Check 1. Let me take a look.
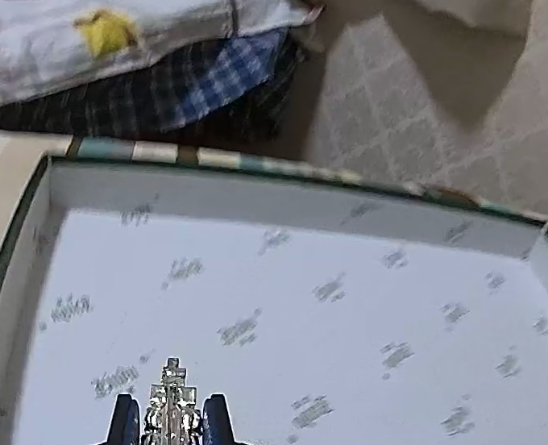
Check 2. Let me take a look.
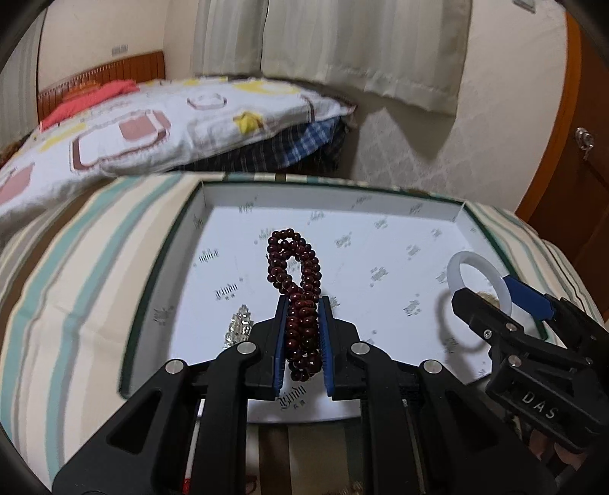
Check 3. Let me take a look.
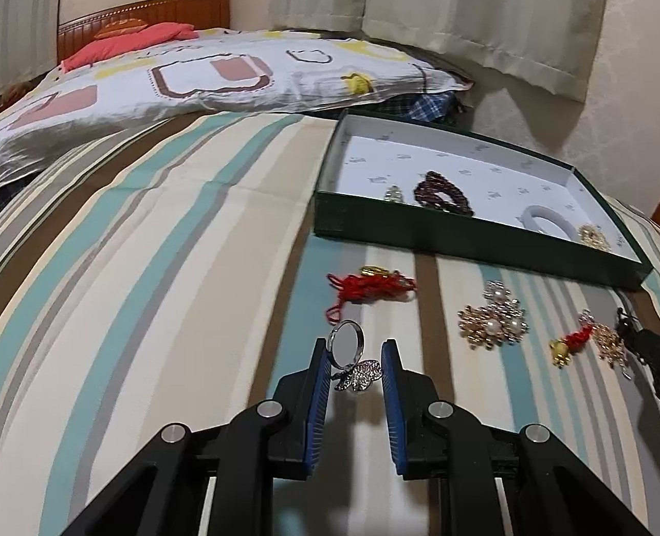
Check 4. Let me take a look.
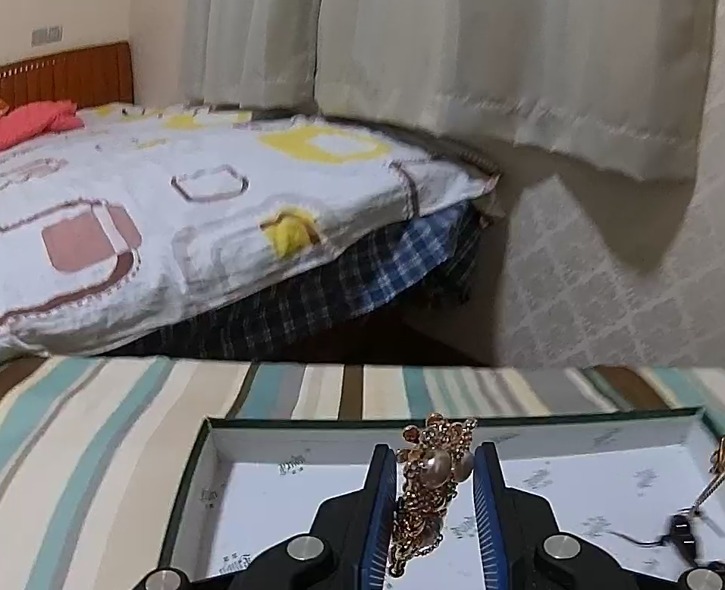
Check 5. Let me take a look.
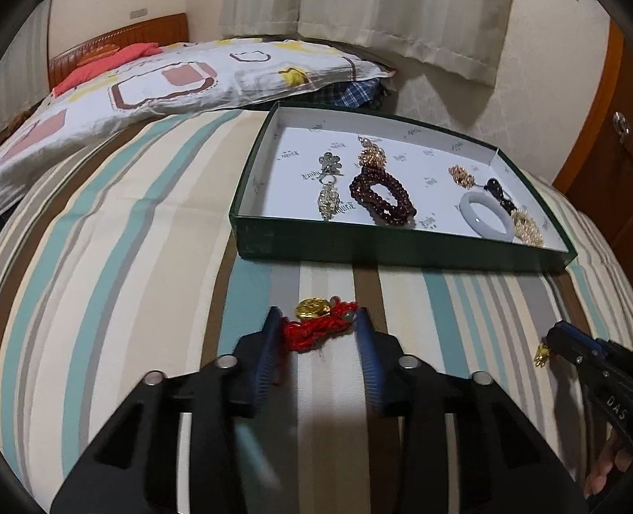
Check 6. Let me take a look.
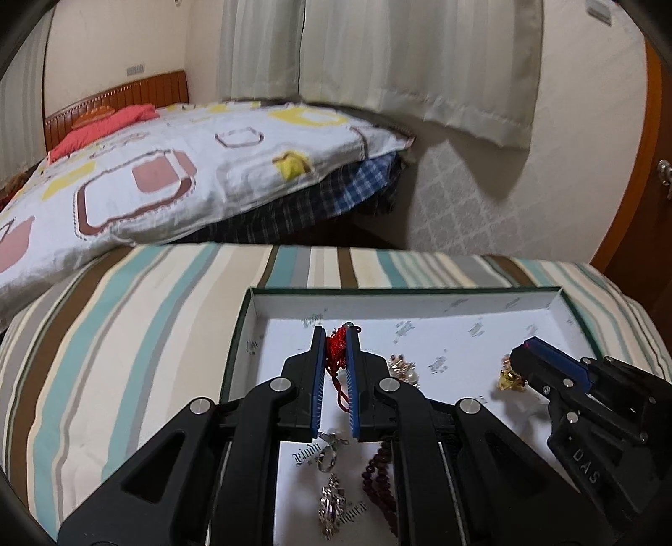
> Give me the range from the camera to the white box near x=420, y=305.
0.210 m.
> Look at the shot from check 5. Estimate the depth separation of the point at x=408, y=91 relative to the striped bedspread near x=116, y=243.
0.616 m.
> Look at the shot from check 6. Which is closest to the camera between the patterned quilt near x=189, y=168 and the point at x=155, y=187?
The point at x=155, y=187.
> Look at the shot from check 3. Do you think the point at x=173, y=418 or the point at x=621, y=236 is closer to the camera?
The point at x=173, y=418.
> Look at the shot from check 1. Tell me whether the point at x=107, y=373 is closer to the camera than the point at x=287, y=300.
Yes.
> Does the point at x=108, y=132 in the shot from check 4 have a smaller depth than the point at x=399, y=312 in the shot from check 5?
No.
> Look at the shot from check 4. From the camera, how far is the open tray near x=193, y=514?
0.214 m.
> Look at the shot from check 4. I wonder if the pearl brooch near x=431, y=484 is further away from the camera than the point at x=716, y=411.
No.
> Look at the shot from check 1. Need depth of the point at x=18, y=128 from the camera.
0.521 m.
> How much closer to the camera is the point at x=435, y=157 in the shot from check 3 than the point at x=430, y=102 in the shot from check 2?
0.184 m.
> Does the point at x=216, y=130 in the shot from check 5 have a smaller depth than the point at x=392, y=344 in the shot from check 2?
No.
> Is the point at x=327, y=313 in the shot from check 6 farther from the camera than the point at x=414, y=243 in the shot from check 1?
No.
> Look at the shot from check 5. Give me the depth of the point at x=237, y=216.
0.125 m.
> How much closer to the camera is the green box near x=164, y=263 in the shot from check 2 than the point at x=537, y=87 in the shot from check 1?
0.595 m.
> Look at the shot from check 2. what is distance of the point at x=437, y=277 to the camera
0.206 m.
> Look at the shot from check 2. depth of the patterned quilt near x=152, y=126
0.425 m.
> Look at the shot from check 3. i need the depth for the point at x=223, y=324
0.162 m.
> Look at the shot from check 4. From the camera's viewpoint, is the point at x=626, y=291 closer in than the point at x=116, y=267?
No.
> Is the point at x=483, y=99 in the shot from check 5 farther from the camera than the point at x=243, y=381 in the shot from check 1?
Yes.
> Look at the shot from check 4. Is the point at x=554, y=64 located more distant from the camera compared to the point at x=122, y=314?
Yes.
